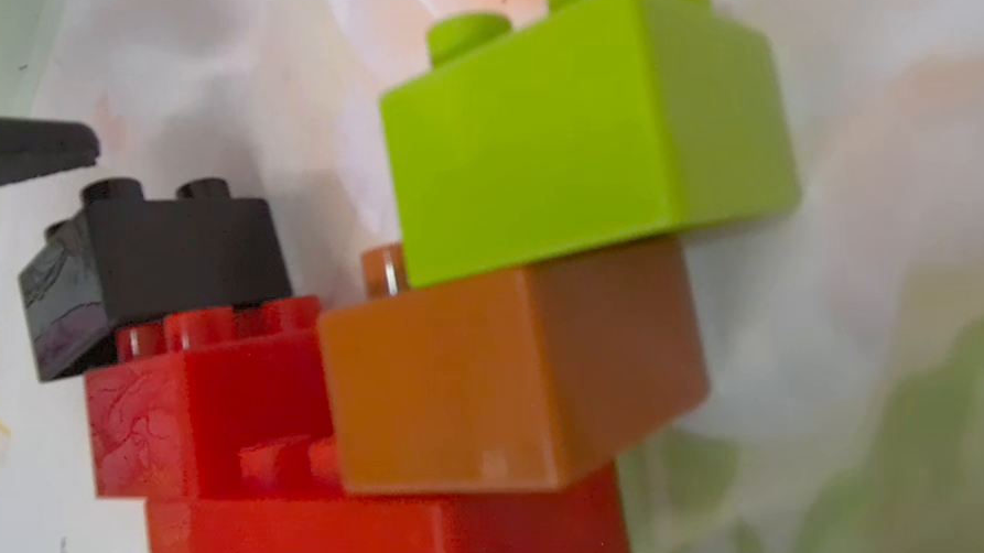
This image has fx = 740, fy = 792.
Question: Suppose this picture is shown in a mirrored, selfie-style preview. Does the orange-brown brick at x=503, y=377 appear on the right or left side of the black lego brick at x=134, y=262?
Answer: left

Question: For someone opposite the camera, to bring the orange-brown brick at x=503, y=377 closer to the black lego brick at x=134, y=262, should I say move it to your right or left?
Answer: right

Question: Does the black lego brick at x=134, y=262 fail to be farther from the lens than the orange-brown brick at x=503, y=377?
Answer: no

